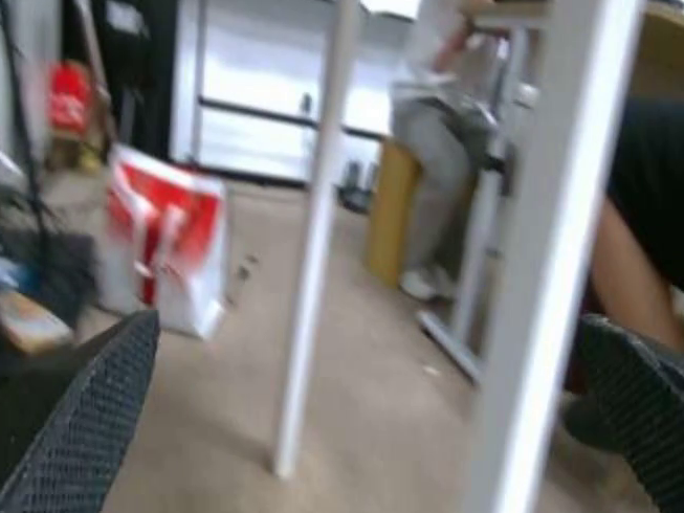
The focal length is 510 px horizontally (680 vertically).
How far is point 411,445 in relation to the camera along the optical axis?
3.536ft

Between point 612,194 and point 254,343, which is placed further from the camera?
point 254,343

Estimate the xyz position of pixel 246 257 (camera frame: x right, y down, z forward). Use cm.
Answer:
(-35.4, 0.4, 187.8)

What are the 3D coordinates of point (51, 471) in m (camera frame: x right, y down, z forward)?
(-0.041, 0.023, 0.069)

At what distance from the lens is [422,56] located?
1.831 m

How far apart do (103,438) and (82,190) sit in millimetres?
2206

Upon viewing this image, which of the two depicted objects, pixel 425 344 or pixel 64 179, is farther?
pixel 64 179

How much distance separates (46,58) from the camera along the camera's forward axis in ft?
7.150

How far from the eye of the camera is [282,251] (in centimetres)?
201.7

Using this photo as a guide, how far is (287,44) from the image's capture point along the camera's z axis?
282.6cm

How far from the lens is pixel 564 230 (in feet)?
0.998

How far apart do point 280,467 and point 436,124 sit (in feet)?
3.780

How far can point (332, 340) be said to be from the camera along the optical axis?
1430 mm

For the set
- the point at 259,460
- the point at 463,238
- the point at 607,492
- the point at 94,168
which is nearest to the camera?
the point at 259,460

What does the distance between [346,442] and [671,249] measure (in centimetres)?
64.5

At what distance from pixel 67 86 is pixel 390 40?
1.710 metres

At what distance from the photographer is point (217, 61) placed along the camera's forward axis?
2.731m

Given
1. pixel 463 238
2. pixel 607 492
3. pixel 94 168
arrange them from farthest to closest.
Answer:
1. pixel 94 168
2. pixel 463 238
3. pixel 607 492

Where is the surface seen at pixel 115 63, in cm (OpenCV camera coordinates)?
(-111.5, -71.1, 250.4)

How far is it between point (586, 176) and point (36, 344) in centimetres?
96.1

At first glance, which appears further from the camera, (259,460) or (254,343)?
(254,343)

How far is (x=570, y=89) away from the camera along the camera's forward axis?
30.2cm

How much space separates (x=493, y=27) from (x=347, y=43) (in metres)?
0.817
